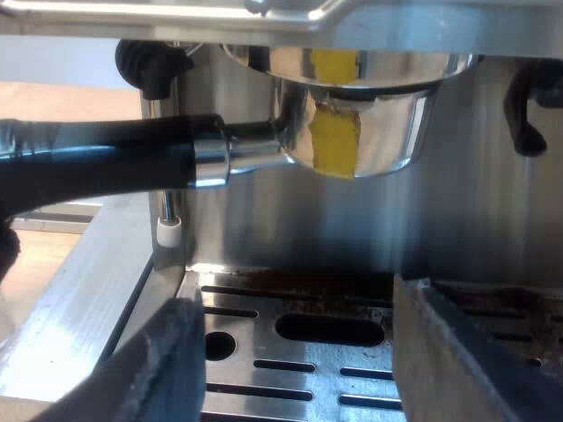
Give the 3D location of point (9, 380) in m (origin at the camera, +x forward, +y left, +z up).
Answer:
(0.268, 0.129, -0.081)

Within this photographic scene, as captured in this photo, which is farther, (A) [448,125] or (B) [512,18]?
(A) [448,125]

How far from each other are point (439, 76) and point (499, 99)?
0.11 metres

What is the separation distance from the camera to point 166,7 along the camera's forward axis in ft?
0.46

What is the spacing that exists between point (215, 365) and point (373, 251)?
0.356ft

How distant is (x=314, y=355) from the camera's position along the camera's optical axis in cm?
27.5

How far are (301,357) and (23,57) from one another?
0.61 meters

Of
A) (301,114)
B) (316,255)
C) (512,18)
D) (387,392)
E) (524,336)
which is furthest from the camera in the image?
(316,255)

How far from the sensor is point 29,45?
70.5 centimetres

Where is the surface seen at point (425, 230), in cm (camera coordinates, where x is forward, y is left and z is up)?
(30.3, -7.9, -1.0)

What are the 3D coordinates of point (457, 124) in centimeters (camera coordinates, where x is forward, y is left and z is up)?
(27.2, -8.6, 4.2)

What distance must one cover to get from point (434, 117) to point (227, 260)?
142mm

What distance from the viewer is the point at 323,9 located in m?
0.13

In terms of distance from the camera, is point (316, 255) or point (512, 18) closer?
point (512, 18)

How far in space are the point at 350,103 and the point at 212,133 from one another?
5.0 centimetres

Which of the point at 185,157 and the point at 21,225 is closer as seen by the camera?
the point at 185,157

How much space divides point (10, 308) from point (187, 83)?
0.702 ft

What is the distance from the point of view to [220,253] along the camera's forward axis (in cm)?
32.6

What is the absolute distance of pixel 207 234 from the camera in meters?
0.32

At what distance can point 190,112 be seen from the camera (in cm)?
27.7

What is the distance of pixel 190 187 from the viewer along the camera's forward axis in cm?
20.2

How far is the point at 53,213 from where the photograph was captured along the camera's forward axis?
44.4 cm

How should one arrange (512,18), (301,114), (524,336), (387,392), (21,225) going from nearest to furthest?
(512,18), (301,114), (387,392), (524,336), (21,225)
